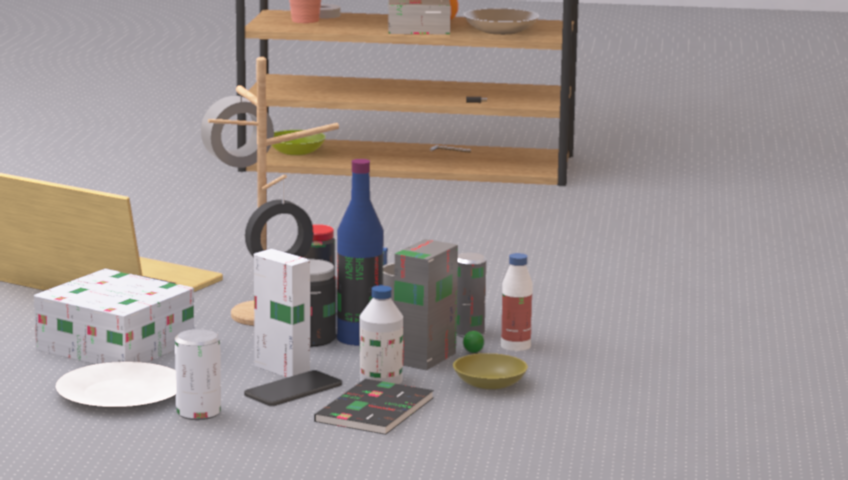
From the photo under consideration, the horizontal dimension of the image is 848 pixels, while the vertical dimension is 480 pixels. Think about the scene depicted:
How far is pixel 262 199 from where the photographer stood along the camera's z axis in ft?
11.80

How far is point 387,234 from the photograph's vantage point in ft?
13.64

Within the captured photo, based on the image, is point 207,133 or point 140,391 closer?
point 140,391

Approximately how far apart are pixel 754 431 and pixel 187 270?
116.4cm

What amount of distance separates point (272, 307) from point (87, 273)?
484mm

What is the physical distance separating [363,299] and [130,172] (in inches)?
48.17

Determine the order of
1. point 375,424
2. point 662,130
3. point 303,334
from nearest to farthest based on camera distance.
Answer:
point 375,424
point 303,334
point 662,130

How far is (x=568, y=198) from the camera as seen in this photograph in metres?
4.43

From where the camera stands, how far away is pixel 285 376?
3379 mm

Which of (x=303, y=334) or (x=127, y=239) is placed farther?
(x=127, y=239)

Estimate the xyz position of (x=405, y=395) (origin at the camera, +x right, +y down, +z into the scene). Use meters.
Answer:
(-0.028, 0.235, 3.270)

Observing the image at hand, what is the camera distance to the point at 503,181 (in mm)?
4543

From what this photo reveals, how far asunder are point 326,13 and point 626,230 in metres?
0.89

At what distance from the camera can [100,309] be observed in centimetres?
339.2

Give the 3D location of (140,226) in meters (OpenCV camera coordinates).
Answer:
(-0.549, -0.026, 4.186)

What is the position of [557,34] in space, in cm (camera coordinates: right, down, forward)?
(28.0, -43.0, 453.0)

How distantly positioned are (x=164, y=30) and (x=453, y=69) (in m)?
0.95

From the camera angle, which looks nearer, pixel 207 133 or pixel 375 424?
pixel 375 424

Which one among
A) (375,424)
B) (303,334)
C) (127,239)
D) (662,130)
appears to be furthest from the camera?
(662,130)

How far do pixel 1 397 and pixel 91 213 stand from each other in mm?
467

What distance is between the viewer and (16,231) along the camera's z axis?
375.4cm

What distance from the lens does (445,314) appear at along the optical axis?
135.52 inches

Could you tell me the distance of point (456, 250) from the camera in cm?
344.2
